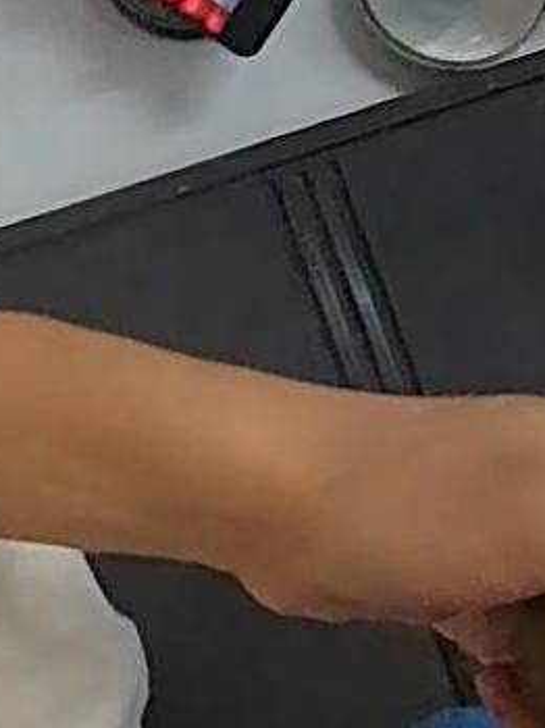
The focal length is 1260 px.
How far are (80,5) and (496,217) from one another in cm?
24.2

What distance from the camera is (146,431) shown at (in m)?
0.280

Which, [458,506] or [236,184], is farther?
[236,184]

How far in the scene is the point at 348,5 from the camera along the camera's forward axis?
647mm

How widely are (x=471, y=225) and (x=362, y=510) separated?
39.7 cm

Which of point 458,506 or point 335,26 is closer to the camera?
point 458,506

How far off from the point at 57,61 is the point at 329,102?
0.147 metres

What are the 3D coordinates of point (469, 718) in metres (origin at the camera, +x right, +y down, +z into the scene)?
(0.059, 0.106, 0.397)

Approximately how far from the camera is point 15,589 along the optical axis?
40.5cm

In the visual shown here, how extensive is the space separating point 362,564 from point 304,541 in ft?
0.044

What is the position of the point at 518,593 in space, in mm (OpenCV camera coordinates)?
(48, 45, 257)

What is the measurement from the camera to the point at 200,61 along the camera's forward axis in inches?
25.11

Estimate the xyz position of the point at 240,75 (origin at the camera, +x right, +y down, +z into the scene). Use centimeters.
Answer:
(-1.6, -14.7, 63.6)

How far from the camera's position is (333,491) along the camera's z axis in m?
0.266

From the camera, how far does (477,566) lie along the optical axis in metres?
0.254

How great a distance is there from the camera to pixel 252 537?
281mm

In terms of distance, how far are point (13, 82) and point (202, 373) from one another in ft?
1.354

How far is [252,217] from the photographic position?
62.3 centimetres

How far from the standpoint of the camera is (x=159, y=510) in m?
0.290

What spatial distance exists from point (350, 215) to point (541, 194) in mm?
96
